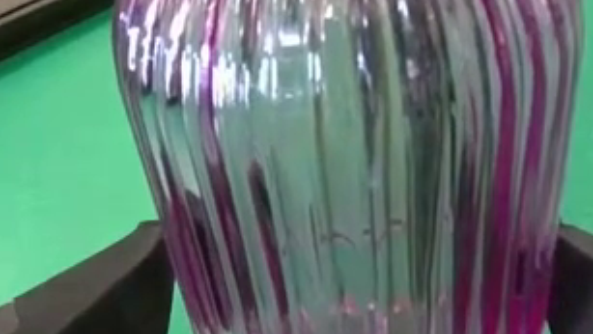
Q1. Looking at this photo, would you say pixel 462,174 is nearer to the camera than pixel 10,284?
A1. Yep.

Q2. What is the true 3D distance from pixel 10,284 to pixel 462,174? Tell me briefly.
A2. A straight line from pixel 10,284 to pixel 462,174 would be 14.5 cm long.

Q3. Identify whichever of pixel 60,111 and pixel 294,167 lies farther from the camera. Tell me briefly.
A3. Of pixel 60,111 and pixel 294,167, the one sitting further away is pixel 60,111.

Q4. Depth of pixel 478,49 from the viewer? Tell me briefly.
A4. From the viewpoint of this photo, pixel 478,49 is 7.0 cm away.

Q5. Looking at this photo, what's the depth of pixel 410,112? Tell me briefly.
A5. Relative to the camera, pixel 410,112 sits at a depth of 7.0 cm.

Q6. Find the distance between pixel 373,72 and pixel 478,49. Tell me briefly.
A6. Measured in 3D, the distance from pixel 373,72 to pixel 478,49 is 1.3 cm.

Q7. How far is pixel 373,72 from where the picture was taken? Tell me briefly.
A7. Pixel 373,72 sits 6.8 cm from the camera.

